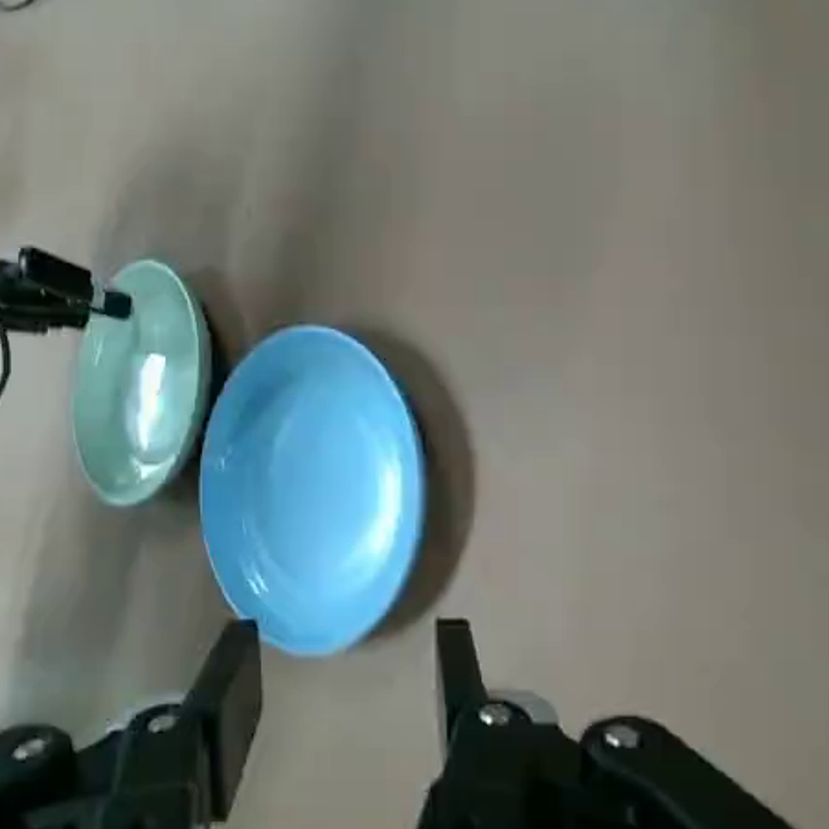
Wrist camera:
Would lining up on the blue IKEA plate @ (315, 482) mean heading right? (Y/N)

N

please estimate depth for the blue IKEA plate @ (315, 482)
[cm]

45.7

